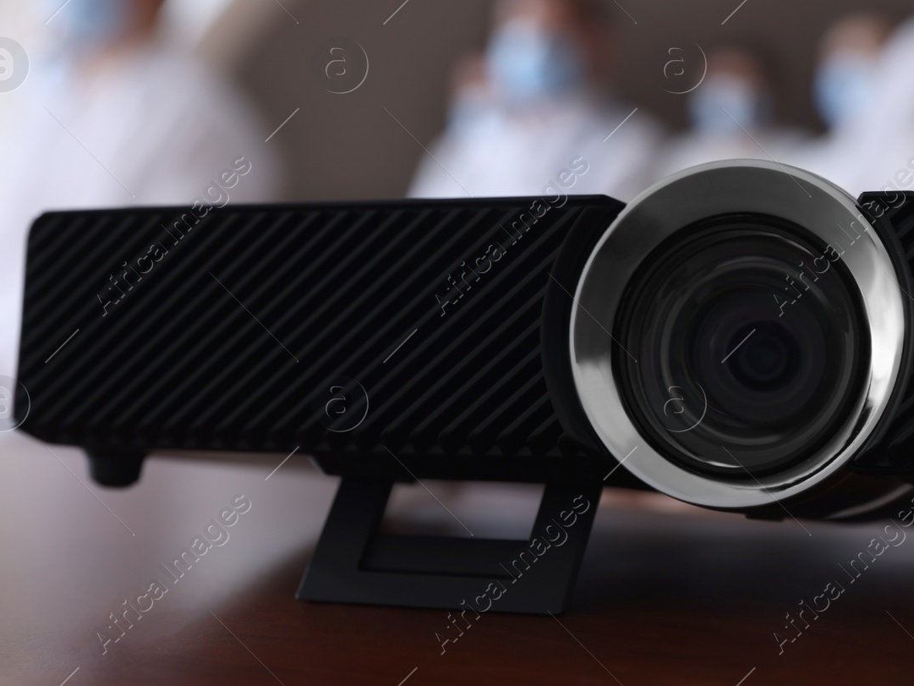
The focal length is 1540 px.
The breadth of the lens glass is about 7.1 cm.
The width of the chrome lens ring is 9.6 cm.
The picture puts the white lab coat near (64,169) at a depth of 161.6 cm.
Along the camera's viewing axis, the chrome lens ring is 43.6 cm out.
